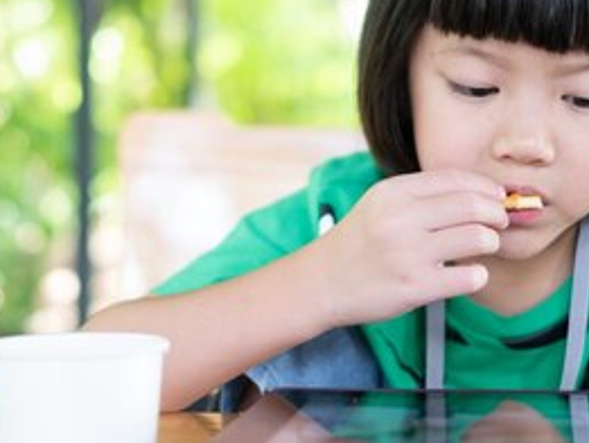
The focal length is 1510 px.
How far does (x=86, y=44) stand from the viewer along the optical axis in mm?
6843

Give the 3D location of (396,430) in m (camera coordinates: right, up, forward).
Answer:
(0.05, -0.10, 0.73)

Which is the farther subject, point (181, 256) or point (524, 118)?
point (181, 256)

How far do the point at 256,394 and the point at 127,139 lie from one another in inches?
50.1

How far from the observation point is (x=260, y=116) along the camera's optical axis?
12.9 metres

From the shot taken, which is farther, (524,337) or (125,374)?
(524,337)

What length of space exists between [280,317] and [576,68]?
0.26 m

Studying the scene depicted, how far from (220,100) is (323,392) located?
468 inches

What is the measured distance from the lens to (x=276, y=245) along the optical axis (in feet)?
3.96

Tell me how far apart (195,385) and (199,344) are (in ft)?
0.11

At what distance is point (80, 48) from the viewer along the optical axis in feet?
22.5

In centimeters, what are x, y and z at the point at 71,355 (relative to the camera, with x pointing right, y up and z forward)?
(-10, -6, 71)

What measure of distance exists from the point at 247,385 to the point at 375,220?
0.19 metres

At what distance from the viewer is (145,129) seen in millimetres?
2287

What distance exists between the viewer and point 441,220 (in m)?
0.92

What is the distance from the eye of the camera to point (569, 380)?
1115 mm

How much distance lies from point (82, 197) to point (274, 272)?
5801 millimetres

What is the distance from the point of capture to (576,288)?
3.67 ft

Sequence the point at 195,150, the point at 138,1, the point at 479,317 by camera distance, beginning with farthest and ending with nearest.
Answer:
the point at 138,1 → the point at 195,150 → the point at 479,317

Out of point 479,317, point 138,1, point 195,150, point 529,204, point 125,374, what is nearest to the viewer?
point 125,374

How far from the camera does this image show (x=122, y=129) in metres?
2.26

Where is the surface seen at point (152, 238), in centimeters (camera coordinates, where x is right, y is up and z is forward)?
(-21, -2, 228)

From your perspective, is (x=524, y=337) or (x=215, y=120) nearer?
(x=524, y=337)
